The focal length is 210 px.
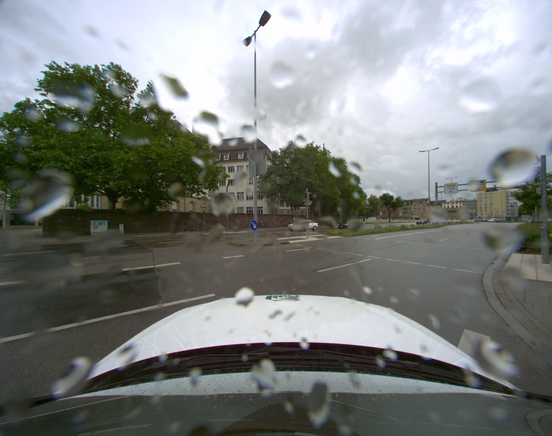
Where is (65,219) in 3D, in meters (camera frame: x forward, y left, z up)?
(17.55, 18.19, -0.24)

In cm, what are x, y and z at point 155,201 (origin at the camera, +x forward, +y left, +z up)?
(2563, 1541, 193)

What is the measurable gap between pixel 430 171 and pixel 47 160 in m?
43.9

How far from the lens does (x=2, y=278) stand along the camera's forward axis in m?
4.72

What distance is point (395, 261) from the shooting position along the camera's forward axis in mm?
7237

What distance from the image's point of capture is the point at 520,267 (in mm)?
6230

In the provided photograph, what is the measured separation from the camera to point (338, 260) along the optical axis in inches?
286

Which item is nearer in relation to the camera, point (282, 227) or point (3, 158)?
point (3, 158)

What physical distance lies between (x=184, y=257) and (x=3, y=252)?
28.3ft

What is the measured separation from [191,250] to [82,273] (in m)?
3.81

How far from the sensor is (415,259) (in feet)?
24.7

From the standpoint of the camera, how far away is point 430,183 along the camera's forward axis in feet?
108

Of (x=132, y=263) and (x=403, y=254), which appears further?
(x=403, y=254)

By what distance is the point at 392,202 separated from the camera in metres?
76.2

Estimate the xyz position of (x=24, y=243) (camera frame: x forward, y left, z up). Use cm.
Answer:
(1349, 1665, -169)

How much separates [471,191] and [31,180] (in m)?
54.9

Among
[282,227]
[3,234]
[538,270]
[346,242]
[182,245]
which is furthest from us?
[282,227]

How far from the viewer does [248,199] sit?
158 feet

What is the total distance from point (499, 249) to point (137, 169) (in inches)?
919

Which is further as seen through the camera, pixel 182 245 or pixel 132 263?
pixel 182 245

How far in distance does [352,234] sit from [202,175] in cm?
1530

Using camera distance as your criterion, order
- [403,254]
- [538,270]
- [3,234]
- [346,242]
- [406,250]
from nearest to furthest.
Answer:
[538,270]
[403,254]
[406,250]
[346,242]
[3,234]

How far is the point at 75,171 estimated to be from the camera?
14381 millimetres
